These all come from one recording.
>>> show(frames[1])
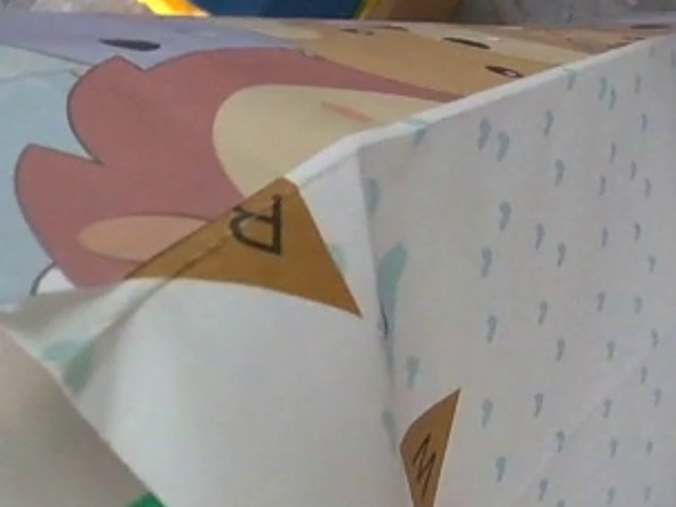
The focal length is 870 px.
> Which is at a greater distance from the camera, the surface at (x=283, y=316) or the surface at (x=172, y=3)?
The surface at (x=172, y=3).
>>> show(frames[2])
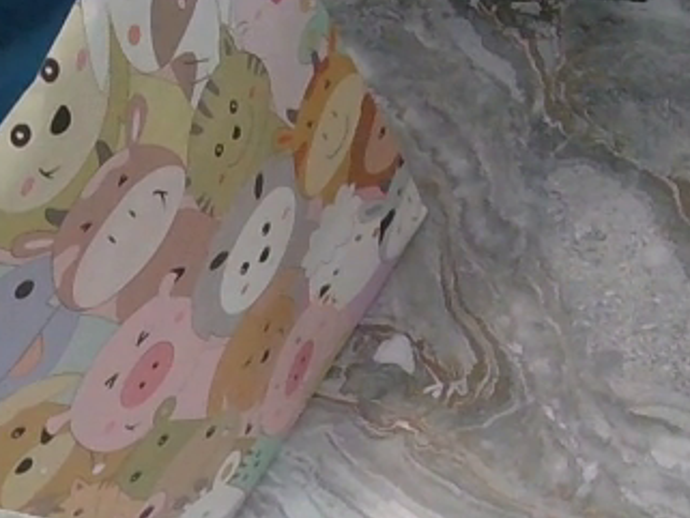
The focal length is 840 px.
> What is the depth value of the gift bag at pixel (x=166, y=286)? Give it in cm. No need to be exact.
27 cm.
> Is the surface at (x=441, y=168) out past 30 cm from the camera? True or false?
True.
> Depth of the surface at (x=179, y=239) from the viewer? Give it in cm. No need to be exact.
26 cm.
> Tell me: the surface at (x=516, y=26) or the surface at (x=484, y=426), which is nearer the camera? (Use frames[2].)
The surface at (x=484, y=426).
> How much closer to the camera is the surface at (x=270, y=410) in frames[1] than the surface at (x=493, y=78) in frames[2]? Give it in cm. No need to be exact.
41 cm.
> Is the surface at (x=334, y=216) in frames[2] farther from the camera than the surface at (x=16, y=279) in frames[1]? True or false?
True.
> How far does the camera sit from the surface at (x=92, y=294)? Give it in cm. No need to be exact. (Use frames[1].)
6 cm.
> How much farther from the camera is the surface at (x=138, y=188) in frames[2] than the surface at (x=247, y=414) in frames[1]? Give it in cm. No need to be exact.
17 cm.
